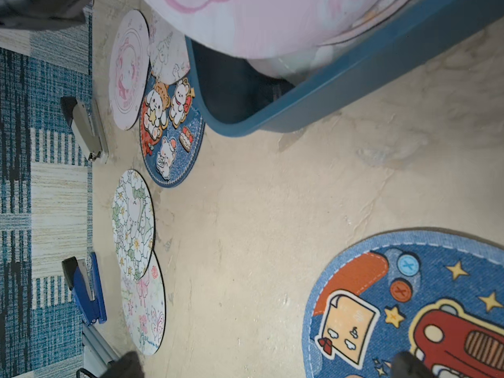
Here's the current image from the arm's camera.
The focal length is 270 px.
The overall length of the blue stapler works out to 13.7 cm.
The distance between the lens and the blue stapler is 59.1 cm.
